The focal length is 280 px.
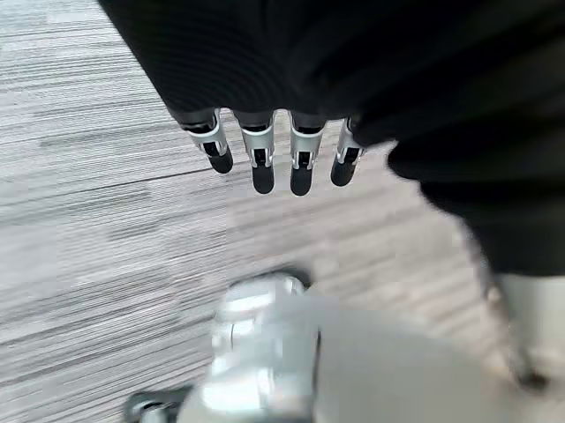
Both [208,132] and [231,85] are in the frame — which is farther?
[208,132]

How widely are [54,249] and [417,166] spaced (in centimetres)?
63.7

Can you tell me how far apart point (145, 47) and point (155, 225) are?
547 millimetres

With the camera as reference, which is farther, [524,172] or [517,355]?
[517,355]

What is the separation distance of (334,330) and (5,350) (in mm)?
594

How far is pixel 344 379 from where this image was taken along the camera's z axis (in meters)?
0.16

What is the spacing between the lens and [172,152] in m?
0.59

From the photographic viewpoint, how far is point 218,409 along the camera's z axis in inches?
6.95

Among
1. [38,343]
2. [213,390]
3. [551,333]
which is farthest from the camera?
[38,343]

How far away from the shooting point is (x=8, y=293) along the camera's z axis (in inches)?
18.79

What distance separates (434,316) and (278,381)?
21.94 inches

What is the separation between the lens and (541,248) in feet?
0.28

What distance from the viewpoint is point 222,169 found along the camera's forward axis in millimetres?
170

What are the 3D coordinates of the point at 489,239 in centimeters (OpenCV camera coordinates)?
(6.7, 0.4, 9.2)

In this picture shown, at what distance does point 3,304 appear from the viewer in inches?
18.60

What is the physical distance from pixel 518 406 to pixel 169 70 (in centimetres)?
20.5

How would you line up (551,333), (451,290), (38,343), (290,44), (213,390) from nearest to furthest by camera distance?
(290,44) < (551,333) < (213,390) < (38,343) < (451,290)

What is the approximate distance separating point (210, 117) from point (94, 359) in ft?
1.87

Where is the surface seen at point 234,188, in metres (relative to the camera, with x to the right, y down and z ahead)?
(-0.117, -0.087, 0.596)

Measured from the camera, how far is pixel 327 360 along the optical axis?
0.18 metres

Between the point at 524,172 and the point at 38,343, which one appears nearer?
the point at 524,172

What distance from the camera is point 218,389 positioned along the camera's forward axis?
0.18m

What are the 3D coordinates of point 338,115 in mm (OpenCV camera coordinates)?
(12, -28, 69)
